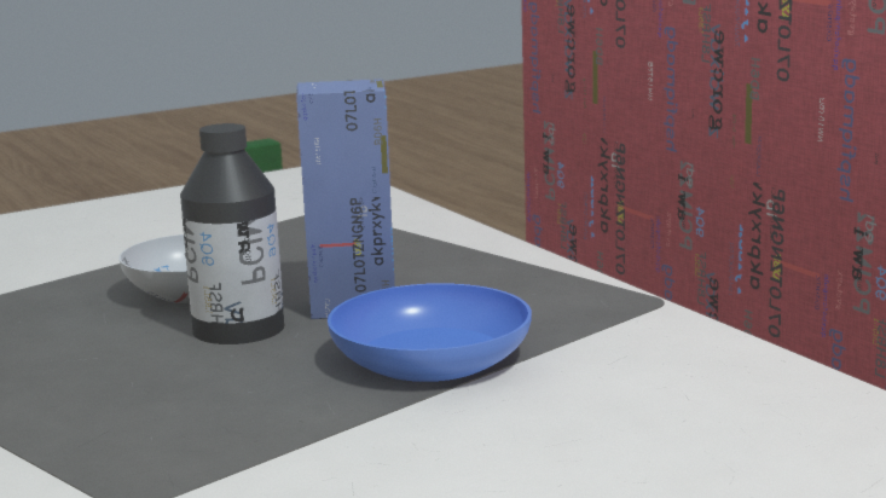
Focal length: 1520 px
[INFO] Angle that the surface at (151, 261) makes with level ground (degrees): 53 deg
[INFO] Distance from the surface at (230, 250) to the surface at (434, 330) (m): 0.144 metres
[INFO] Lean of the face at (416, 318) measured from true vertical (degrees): 49 deg
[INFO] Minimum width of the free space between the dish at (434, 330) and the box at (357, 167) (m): 0.029 metres
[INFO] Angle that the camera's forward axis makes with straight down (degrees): 73 deg
